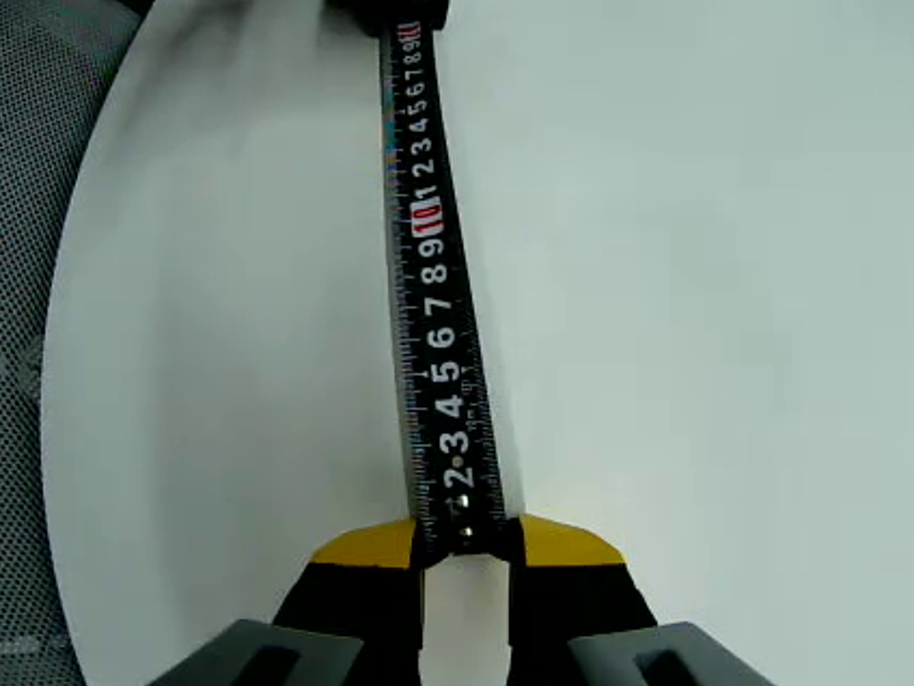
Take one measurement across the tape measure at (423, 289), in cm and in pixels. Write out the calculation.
Real size ~ 2.2 cm
Edge pixels: (394, 293), (469, 284)
Size in the image = sqrt((469 - 394)**2 + (293 - 284)**2) = 76 px
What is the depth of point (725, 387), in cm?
13.5
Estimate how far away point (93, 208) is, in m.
0.165
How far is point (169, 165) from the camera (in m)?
0.169
